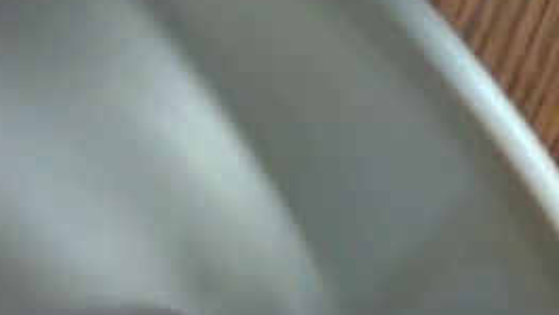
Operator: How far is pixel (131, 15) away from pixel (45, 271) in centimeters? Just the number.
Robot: 4.2
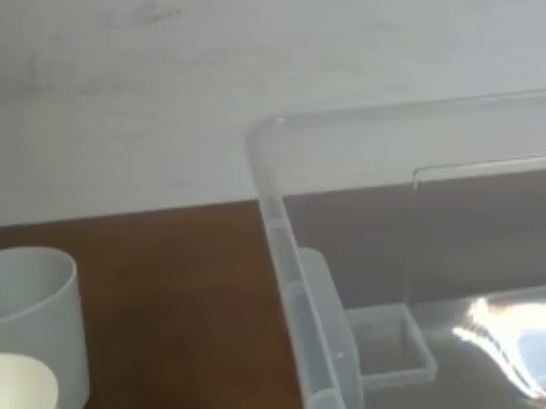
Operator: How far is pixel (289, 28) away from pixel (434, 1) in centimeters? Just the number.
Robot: 12.3
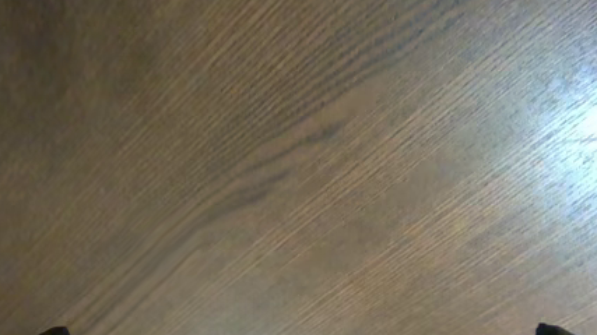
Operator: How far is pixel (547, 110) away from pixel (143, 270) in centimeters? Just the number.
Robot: 23.4
